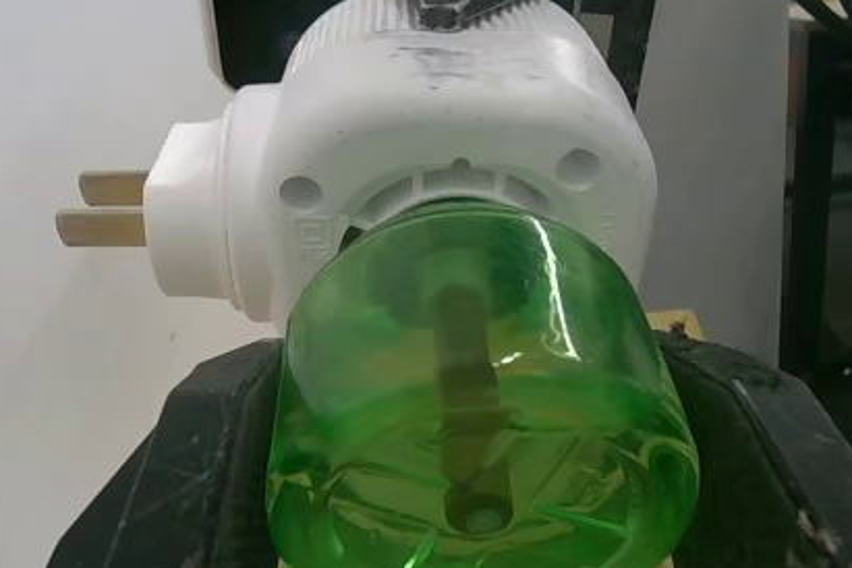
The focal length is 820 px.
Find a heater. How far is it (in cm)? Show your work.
Position in the image: (442, 152)
Edges: (142, 188), (634, 118)
Size in pixels = sqrt((634 - 142)^2 + (188 - 118)^2) = 497 px
True size ≈ 6.7 cm
Depth = focal length * true size / size in pixels = 820 * 6.7 / 497 = 11.1 cm
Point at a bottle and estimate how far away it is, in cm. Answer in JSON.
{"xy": [473, 440], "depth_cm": 7.4}
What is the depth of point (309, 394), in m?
0.078
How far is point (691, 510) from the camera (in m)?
0.076
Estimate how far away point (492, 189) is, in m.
0.103
